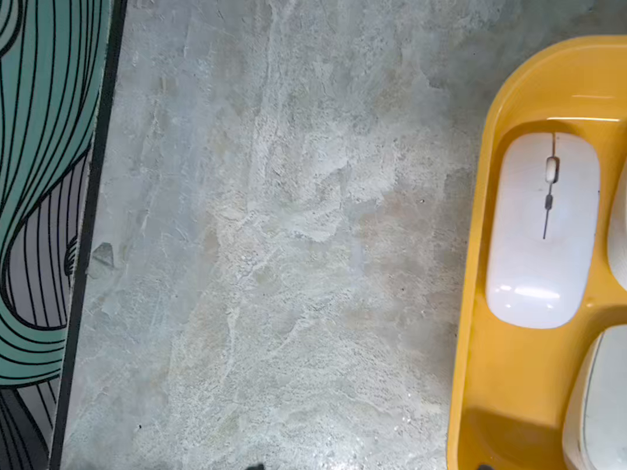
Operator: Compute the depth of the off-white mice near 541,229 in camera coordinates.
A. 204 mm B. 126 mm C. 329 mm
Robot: A. 204 mm
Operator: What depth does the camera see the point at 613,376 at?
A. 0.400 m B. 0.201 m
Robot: B. 0.201 m
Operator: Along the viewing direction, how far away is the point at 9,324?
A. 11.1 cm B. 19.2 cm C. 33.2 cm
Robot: C. 33.2 cm
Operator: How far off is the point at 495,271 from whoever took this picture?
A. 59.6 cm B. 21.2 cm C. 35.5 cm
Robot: B. 21.2 cm
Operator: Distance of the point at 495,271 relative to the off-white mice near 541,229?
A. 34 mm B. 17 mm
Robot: A. 34 mm
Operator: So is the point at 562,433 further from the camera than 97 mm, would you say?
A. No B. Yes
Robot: B. Yes
